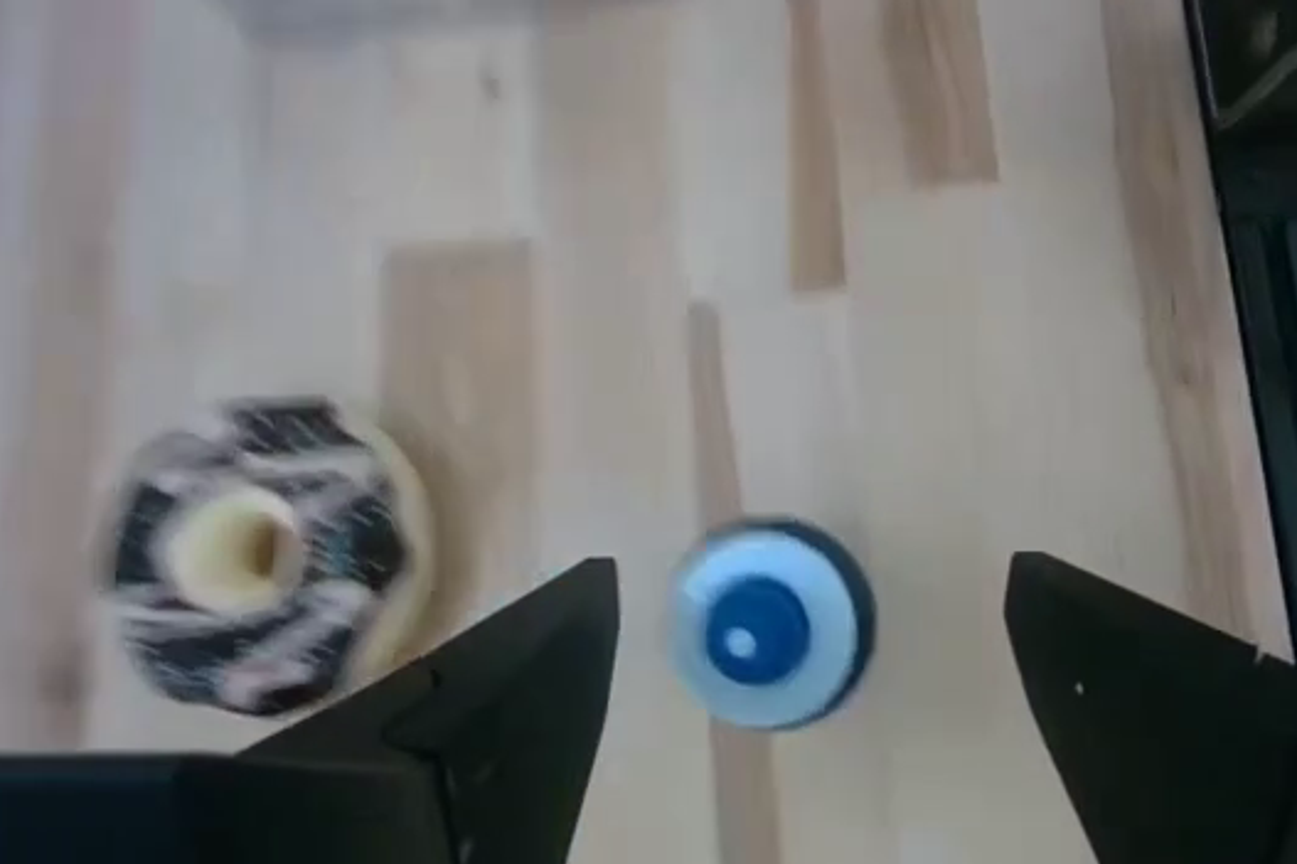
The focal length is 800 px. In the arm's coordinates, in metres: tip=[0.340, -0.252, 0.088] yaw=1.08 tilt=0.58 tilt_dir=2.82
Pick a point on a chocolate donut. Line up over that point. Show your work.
Chocolate donut: at (271, 550)
Spot straight below the gripper: (834, 608)
Error right in the image: about -0.138 m
Error up in the image: about 0.014 m
Image right, in the arm's axes = (cos(yaw), sin(yaw)) = (cos(1.08), sin(1.08)) = (0.471, 0.882)
Image up, in the arm's axes = (-sin(yaw), cos(yaw)) = (-0.882, 0.471)
Move = error right * image right + error up * image up = -0.138 * (0.471, 0.882) + 0.014 * (-0.882, 0.471) = (-0.077, -0.115) m
Goal = tip + move = (0.340, -0.252) + (-0.077, -0.115) = (0.263, -0.367) m
Length of the move = sqrt((-0.077)^2 + (-0.115)^2) = 0.138 m
Already lined up (within 0.02 m)? 0.138 >= 0.02, so no
